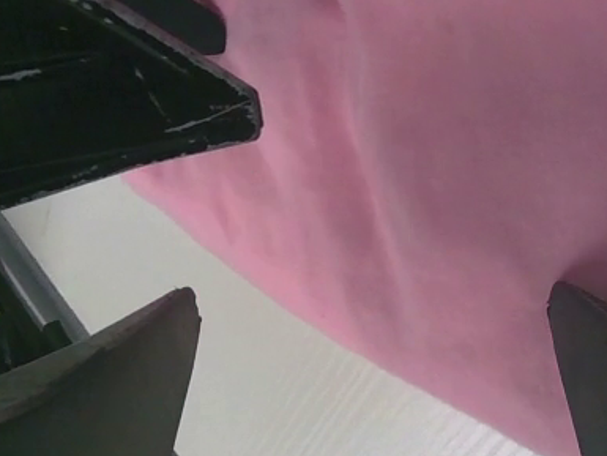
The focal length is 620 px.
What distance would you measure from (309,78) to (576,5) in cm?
8.8

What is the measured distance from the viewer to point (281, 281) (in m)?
0.236

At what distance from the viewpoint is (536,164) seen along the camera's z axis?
0.150m

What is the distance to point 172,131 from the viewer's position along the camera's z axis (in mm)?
141

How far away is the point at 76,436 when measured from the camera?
9.5cm

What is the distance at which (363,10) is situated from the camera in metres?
0.172

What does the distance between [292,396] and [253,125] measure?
0.165 meters

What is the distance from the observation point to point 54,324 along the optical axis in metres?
0.423

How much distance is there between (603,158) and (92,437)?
0.120 m

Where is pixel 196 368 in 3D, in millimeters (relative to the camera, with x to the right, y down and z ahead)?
(-54, 71, 323)

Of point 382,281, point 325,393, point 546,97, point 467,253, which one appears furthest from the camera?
point 325,393

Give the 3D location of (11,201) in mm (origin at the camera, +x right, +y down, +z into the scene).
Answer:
(-58, -6, 131)

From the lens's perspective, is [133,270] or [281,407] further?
[133,270]

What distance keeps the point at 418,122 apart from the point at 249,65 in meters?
0.070

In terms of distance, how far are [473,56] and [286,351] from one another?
0.163 meters

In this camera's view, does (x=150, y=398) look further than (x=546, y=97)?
No

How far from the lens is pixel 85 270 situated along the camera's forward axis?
0.374 metres

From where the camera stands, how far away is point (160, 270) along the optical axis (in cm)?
32.3

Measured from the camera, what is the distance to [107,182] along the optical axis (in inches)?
13.20

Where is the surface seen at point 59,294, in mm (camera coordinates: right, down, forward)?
(-154, 41, 410)

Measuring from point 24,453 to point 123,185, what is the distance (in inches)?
10.03

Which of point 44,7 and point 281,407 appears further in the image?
point 281,407

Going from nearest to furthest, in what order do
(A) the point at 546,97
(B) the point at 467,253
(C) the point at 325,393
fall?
(A) the point at 546,97, (B) the point at 467,253, (C) the point at 325,393
